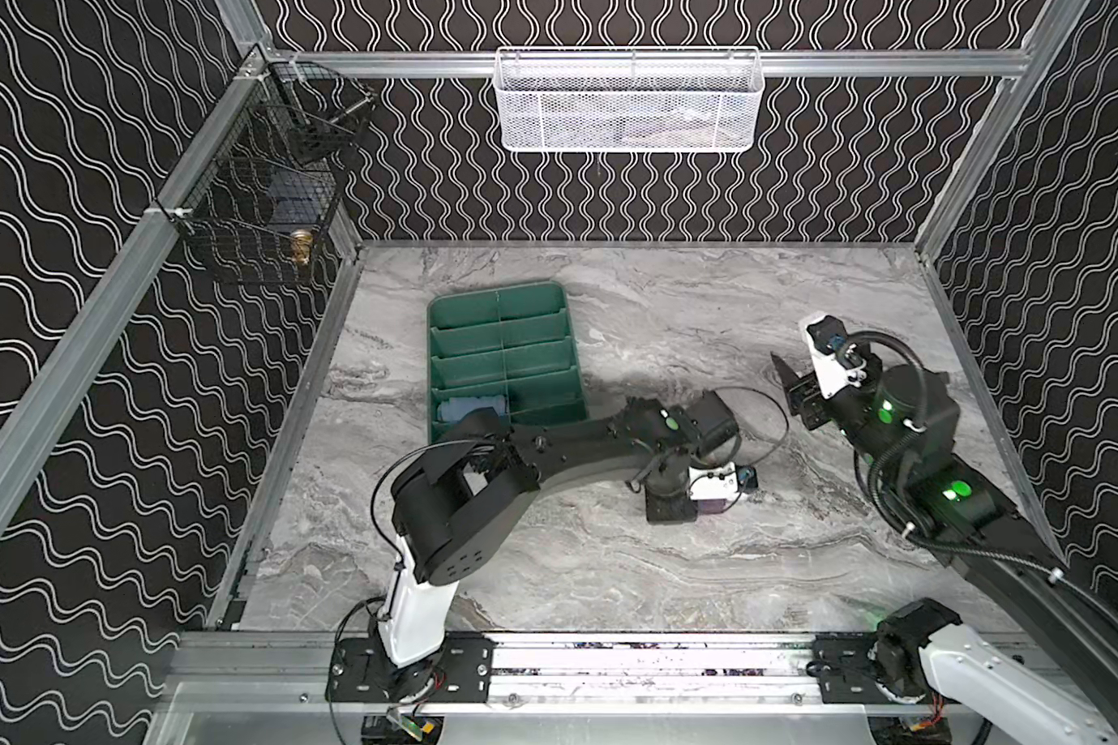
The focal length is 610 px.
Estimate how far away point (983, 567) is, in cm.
51.9
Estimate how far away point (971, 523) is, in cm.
53.2
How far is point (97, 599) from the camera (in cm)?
65.0
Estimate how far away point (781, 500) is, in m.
0.90
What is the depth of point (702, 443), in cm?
70.8
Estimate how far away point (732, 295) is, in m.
1.16
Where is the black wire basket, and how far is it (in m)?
(266, 193), 0.939 m
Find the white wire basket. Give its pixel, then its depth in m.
(543, 107), 0.874 m
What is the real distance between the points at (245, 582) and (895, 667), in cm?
84.7
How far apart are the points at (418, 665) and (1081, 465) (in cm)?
90.8
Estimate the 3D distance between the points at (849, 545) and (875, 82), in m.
0.73
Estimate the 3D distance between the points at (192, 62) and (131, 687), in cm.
77.3
